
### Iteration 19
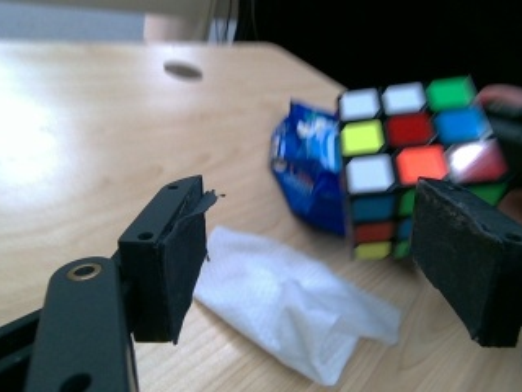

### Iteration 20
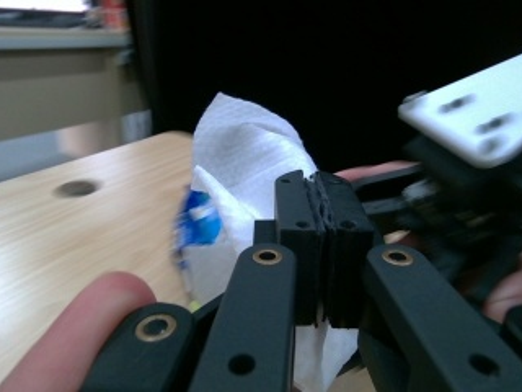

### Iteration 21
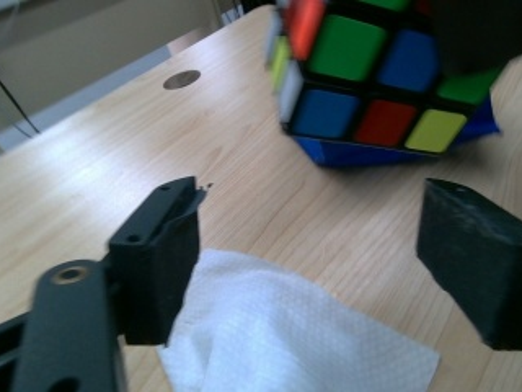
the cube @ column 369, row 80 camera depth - 3.7 inches.
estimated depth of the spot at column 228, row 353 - 6.9 inches.
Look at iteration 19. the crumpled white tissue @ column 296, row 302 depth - 8.7 inches.
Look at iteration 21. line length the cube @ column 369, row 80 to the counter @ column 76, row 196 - 11.4 inches.
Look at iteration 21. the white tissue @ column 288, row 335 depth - 6.8 inches.
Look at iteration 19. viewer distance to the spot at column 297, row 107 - 15.2 inches.
